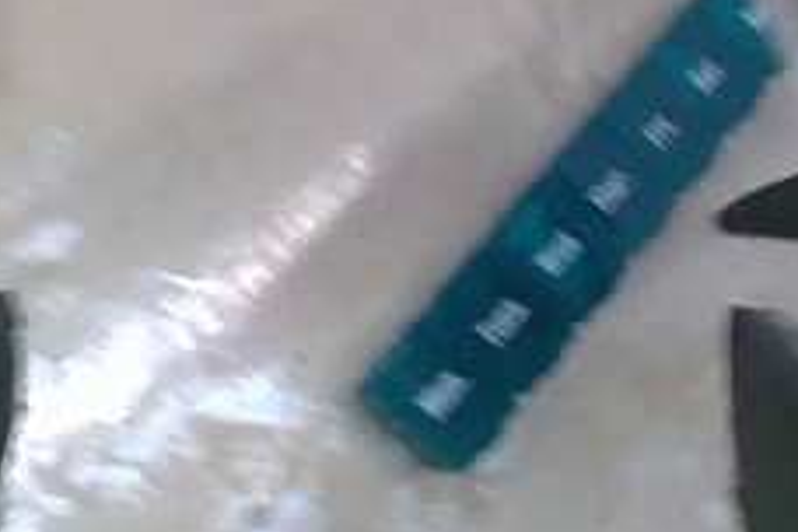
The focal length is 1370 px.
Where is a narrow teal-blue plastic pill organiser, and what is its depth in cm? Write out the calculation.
Position in the image: (446, 386)
Edge pixels: (542, 180), (633, 257)
Apparent size = sqrt((633 - 542)^2 + (257 - 180)^2) = 119 px
Real size: about 3.6 cm
Depth = focal length * real size / apparent size = 1370 * 3.6 / 119 = 41.4 cm
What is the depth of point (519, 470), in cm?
39.9
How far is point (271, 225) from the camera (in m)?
0.403
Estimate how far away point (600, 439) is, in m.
0.410
